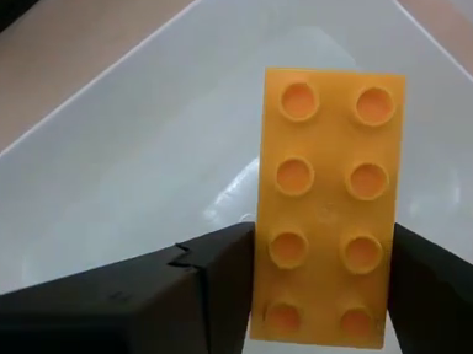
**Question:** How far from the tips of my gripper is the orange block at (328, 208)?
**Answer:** About 0.019 metres.

